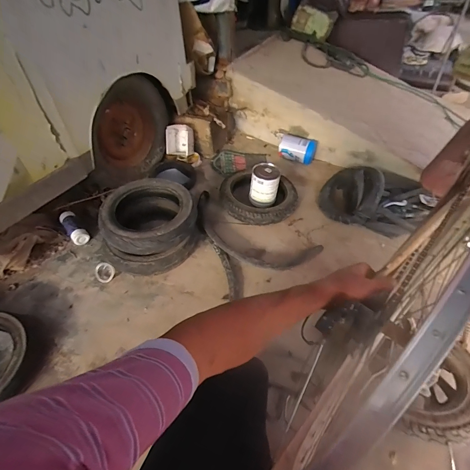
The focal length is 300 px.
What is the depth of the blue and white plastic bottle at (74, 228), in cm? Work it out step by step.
Edge pixels: (61, 212), (85, 244)
Real size ≈ 16.3 cm
Size in the image = √((85 − 61)² + (244 − 212)²) = 40 px
Distance from the camera = focal length × real size / size in the image = 300 × 16.3 / 40 = 122.2 cm
